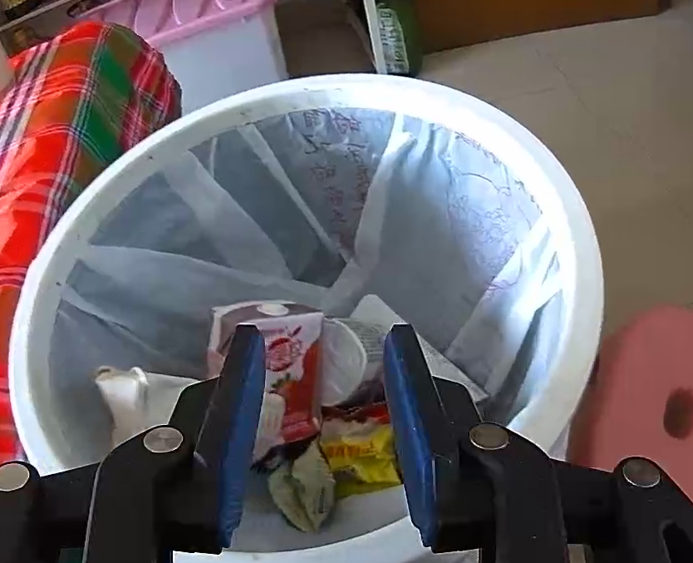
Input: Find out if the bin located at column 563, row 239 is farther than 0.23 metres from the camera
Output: no
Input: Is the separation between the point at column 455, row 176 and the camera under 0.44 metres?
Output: yes
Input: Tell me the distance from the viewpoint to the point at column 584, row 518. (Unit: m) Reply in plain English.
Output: 0.069 metres, roughly.
